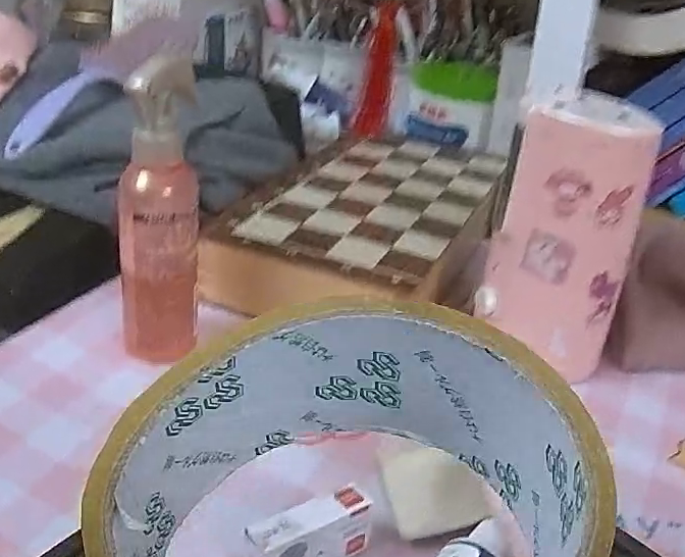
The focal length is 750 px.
the spot at pixel x=512, y=440 depth value (cm): 14
distance from camera to the spot at pixel x=210, y=1 (cm): 81
sensor-to-spot at pixel x=340, y=49 distance (cm): 80
the spot at pixel x=340, y=49 → the spot at pixel x=245, y=556 length (cm): 62
deeper object, the spot at pixel x=245, y=556 vs the spot at pixel x=507, y=360: spot at pixel x=245, y=556
depth reading for the spot at pixel x=76, y=266 (cm): 51
estimated depth of the spot at pixel x=415, y=472 (cm): 32
